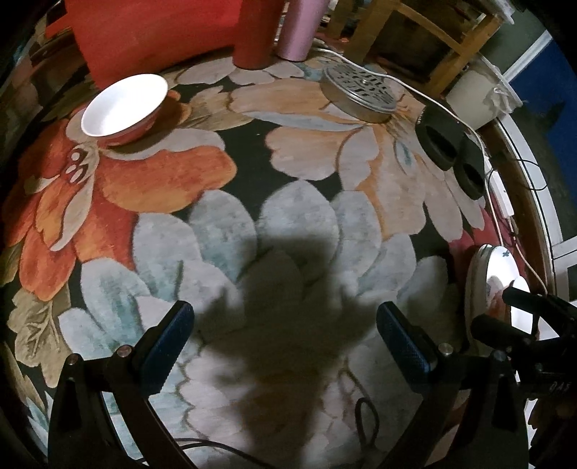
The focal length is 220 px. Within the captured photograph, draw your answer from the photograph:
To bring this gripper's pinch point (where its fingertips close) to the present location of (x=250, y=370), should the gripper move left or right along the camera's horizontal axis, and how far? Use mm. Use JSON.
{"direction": "left", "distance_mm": 32}

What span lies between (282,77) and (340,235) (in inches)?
10.77

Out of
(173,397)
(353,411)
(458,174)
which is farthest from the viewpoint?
(458,174)

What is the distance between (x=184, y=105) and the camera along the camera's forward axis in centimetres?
22.8

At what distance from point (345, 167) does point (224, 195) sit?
0.487ft

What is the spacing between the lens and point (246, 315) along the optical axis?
0.592ft

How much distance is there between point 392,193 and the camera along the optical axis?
264mm

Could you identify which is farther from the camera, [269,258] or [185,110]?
[185,110]

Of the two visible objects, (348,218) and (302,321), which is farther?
(348,218)

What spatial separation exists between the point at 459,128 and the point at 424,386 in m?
0.48

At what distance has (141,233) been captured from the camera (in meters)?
0.17

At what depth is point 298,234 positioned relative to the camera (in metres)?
0.21

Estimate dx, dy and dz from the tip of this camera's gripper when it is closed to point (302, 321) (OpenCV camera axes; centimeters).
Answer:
(1.4, 3.8, 6.0)

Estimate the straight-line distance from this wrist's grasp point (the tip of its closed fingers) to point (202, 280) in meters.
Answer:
0.09

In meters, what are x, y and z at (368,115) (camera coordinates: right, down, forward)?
(0.124, -0.191, 0.284)

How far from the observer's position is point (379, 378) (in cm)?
18.9

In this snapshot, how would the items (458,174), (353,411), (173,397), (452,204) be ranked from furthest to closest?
(458,174) > (452,204) > (353,411) > (173,397)

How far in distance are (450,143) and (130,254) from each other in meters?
0.51

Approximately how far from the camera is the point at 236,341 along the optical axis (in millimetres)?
172

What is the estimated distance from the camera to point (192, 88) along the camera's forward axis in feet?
0.79

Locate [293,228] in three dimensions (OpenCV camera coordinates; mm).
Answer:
(6, -12, 215)

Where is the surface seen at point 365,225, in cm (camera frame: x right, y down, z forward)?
(8.8, -1.7, 23.7)

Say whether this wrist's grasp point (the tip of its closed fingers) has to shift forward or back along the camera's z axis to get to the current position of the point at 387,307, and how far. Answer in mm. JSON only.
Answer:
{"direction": "back", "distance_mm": 30}

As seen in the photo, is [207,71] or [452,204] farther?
[452,204]

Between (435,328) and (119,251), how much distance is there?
368mm

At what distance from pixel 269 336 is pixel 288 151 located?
196 millimetres

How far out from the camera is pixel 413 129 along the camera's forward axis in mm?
340
